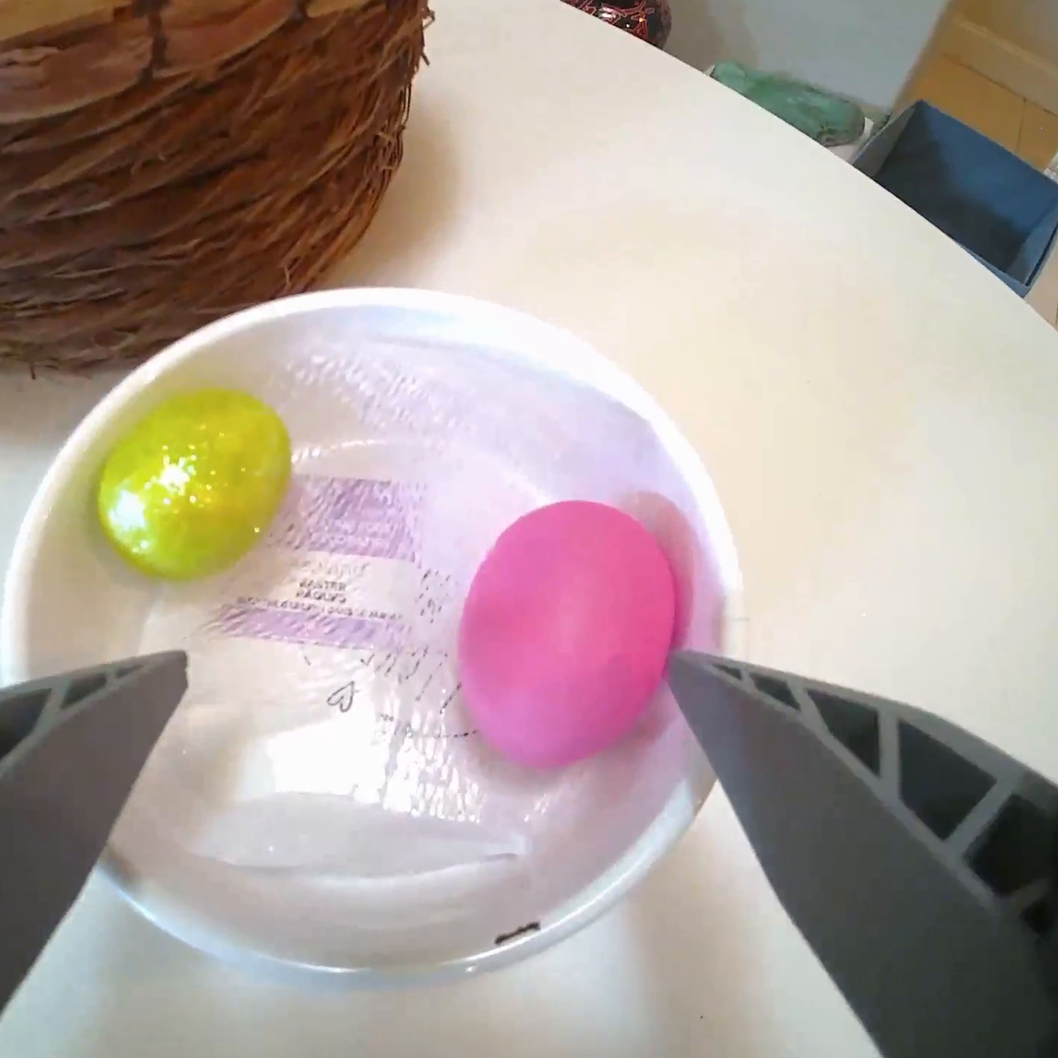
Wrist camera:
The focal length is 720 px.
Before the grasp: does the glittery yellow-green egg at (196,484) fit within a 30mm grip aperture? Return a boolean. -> false
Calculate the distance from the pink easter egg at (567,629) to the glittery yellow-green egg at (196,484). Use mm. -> 76mm
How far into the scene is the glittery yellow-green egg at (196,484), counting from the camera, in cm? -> 14.1cm
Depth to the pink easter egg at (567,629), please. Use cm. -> 12.9cm
